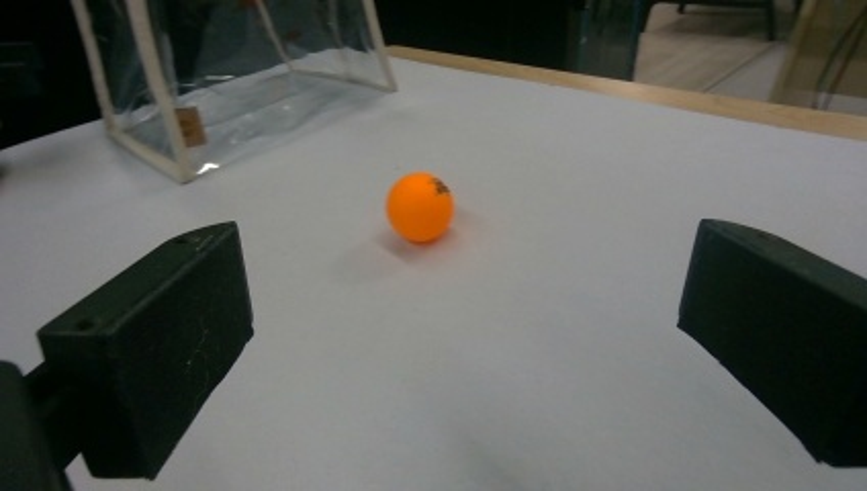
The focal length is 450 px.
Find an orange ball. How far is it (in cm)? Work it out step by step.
Pixel: (420, 203)
Endpoints: (420, 172), (420, 242)
Span in pixels = 242 - 172 = 70 px
True span: about 4.0 cm
Distance from the camera = focal length * true span / span in pixels = 450 * 4.0 / 70 = 25.7 cm
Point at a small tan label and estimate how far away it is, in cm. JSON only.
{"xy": [189, 113], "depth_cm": 35.8}
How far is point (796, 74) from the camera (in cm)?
118.3
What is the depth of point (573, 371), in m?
0.187
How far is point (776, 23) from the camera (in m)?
2.886
